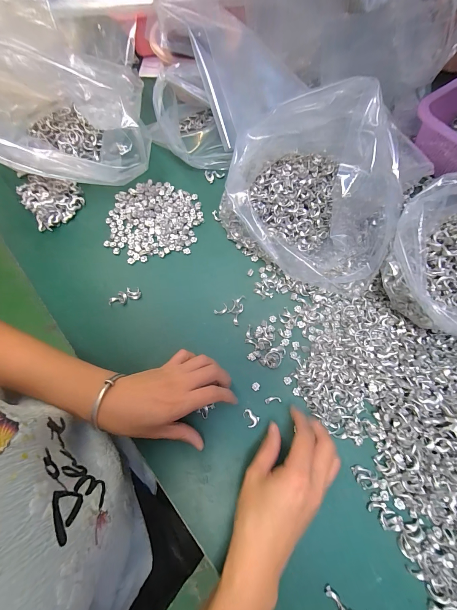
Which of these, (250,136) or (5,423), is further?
(250,136)

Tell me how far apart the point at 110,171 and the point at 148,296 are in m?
0.172

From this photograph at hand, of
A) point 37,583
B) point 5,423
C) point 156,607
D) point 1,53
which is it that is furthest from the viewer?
point 156,607

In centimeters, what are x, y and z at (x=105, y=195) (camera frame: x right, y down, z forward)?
(-19.7, -17.6, 42.1)

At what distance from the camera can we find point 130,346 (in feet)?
1.130

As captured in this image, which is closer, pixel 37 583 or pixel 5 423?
pixel 37 583

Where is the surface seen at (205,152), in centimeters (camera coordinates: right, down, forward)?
(-3.8, -24.7, 42.6)

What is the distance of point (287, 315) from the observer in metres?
0.346

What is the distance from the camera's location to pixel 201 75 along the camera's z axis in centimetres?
36.9

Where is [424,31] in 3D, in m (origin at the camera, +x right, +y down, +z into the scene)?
(0.266, -0.370, 0.355)

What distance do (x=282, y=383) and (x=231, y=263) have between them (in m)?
0.177

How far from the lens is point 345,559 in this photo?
0.258m

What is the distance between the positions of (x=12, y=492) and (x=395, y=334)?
1.261ft

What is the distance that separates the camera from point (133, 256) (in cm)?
38.0

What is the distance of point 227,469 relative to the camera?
289 millimetres

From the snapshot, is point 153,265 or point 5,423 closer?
point 5,423

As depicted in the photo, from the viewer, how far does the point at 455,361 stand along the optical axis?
31.5cm

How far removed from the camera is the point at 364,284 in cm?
35.4

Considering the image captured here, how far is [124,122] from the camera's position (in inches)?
12.83

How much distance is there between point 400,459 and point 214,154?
0.477m

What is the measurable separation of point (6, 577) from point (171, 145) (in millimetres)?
480

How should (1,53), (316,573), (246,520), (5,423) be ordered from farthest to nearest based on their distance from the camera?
(1,53) > (316,573) > (246,520) > (5,423)

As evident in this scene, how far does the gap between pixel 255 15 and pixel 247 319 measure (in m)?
0.466
